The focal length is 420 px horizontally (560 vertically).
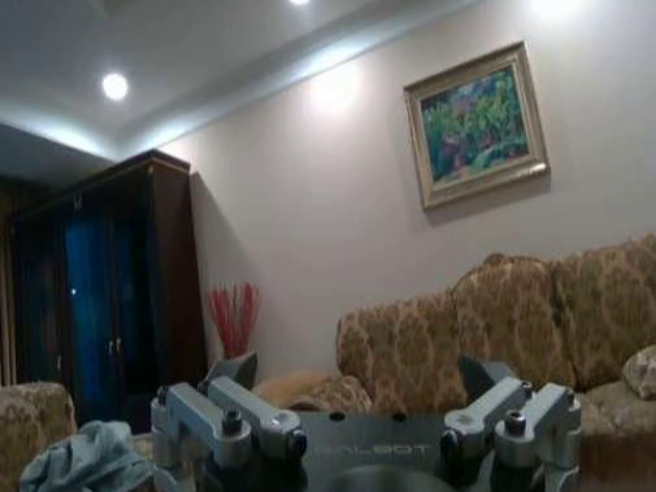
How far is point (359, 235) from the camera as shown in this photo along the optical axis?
2.998 m

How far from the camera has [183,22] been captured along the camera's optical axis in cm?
279.5

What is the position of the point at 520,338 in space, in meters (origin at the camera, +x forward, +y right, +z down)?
(2.292, 1.052, 0.376)

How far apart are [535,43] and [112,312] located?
129.63 inches

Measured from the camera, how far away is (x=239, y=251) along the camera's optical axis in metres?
3.333

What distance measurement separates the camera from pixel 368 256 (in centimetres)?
296.6

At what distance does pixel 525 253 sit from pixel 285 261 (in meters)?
1.660

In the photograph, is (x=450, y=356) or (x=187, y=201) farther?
(x=187, y=201)

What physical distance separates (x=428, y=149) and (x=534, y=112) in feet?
2.261

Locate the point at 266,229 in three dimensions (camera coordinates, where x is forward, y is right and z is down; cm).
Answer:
(326.2, -46.8, -10.1)

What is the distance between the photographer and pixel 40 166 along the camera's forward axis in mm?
3551

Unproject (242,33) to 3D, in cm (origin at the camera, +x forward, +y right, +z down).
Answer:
(300.7, -61.6, -115.2)

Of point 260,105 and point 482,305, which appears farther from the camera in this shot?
point 260,105

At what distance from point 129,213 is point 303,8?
5.636 ft

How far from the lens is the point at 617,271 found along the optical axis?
85.03 inches

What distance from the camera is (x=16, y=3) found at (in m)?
2.366

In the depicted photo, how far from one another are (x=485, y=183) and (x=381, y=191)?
69.4 cm

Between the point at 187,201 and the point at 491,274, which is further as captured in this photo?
the point at 187,201

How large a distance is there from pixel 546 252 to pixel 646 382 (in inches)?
37.16

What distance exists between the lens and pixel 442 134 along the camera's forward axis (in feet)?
9.334

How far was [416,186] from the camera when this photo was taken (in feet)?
9.447
